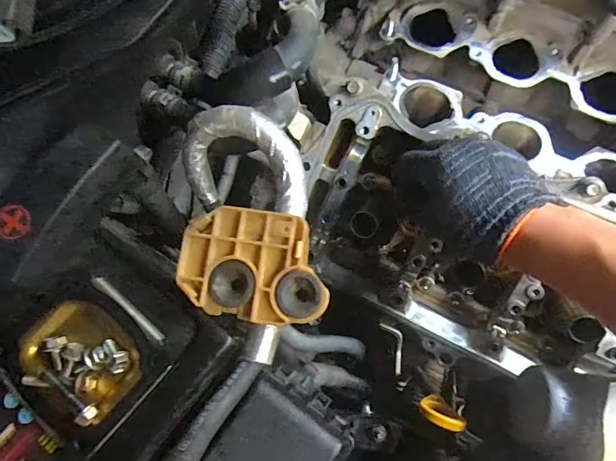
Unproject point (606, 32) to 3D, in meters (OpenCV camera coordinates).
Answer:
(0.322, -0.214, 0.461)

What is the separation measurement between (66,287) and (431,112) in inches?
16.58

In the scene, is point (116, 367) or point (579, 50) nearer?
point (116, 367)

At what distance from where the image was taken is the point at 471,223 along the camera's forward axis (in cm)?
32.9

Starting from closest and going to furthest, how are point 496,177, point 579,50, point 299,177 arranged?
point 299,177
point 496,177
point 579,50

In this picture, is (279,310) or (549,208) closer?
(279,310)

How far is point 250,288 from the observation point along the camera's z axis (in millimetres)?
238

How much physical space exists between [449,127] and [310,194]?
0.583 feet

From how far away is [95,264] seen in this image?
251 millimetres

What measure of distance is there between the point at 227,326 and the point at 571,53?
50.5cm

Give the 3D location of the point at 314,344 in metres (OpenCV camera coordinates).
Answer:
(0.005, 0.092, 0.344)

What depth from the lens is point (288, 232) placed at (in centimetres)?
24.1

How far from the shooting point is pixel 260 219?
0.243 meters

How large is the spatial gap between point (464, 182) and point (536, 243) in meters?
0.069

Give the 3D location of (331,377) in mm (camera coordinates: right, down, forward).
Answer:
(19, 120, 349)

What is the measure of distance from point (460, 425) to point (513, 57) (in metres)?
0.422

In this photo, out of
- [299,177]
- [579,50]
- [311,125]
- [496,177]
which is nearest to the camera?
[299,177]

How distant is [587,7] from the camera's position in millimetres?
460

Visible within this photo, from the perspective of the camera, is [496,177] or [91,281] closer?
[91,281]

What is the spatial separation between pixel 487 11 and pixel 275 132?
38.0cm

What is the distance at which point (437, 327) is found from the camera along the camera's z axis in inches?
18.26

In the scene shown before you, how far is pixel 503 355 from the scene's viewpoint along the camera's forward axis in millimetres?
440

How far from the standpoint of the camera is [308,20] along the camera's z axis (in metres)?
0.304
